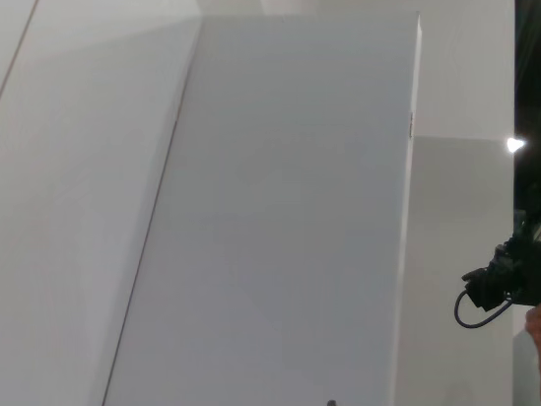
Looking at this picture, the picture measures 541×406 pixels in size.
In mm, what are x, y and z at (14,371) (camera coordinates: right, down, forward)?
(-265, 174, 632)

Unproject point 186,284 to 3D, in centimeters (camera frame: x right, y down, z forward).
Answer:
(-12.2, 11.8, 87.4)

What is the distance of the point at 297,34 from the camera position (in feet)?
3.363

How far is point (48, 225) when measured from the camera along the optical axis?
67.2 centimetres

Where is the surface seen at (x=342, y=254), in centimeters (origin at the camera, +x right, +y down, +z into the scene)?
(10.3, 7.4, 85.5)

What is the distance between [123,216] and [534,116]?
15.795 feet

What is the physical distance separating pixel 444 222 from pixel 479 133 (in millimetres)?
373

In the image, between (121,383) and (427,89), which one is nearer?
(121,383)

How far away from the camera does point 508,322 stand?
183.4 cm

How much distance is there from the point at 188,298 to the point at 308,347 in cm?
18.6

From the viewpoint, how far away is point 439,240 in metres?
1.974

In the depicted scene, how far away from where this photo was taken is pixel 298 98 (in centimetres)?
97.1

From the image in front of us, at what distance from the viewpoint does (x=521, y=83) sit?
15.443 feet

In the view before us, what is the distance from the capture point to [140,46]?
0.861m

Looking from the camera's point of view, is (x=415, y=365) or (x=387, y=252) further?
(x=415, y=365)

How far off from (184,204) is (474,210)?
1.349 metres

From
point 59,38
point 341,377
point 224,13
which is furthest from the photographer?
point 224,13

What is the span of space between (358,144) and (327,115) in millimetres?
71

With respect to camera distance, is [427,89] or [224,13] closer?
[224,13]

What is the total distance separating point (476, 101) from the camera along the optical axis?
219.8 cm

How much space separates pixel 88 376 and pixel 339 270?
14.21 inches

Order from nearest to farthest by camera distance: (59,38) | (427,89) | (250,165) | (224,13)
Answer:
1. (59,38)
2. (250,165)
3. (224,13)
4. (427,89)

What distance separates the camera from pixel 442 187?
2058 mm
